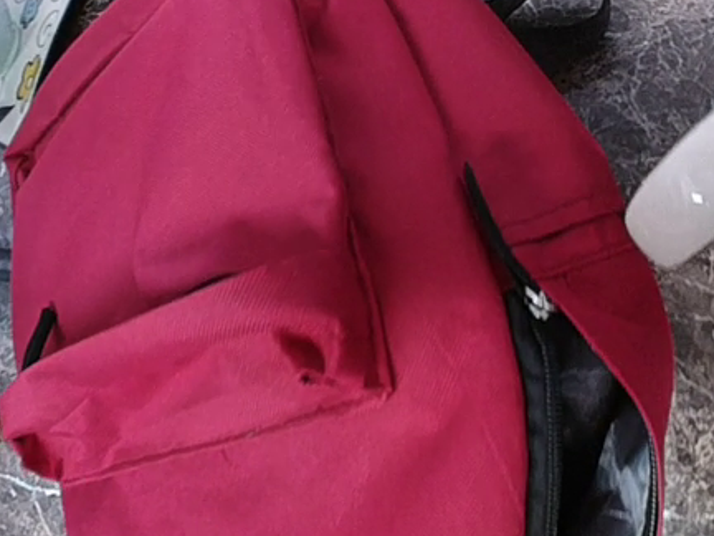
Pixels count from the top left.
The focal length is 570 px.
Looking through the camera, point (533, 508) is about 5.3 inches away.
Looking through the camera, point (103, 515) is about 9.2 inches away.
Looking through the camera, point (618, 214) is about 6.5 inches away.
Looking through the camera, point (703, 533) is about 7.4 inches away.
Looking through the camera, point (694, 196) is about 4.0 inches away.
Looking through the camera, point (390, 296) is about 6.2 inches away.
